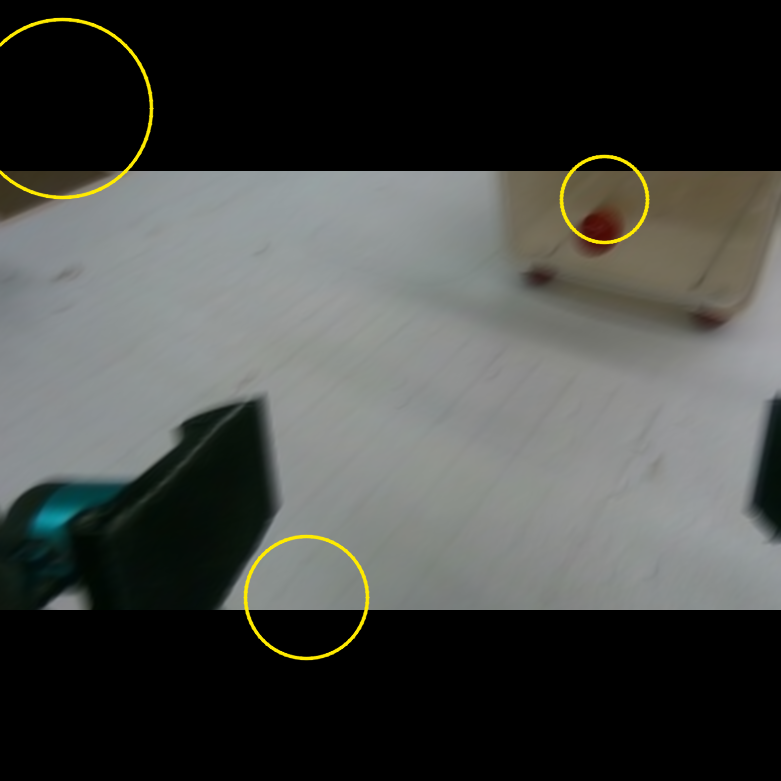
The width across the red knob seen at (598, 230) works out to 0.7 inches.
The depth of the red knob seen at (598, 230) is 8.1 inches.
